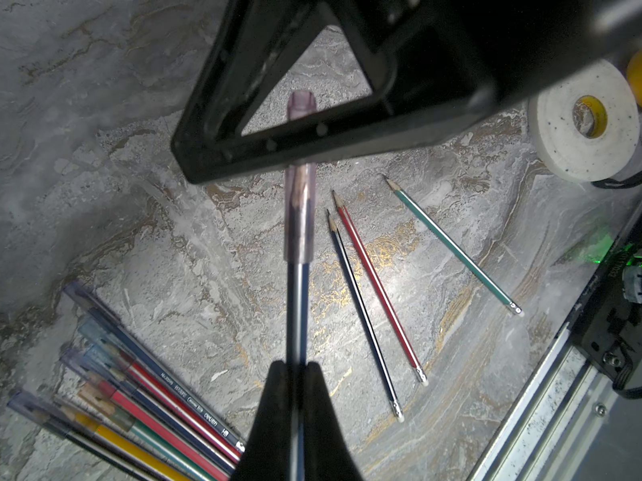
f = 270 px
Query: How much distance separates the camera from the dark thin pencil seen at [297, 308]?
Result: 9.0 cm
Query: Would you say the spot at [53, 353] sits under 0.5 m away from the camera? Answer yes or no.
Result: Yes
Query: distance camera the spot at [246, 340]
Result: 22.5 cm
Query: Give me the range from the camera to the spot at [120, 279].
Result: 20.2 cm
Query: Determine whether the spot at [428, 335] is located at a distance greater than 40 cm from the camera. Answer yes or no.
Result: No
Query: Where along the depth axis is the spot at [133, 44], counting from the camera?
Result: 20.0 cm
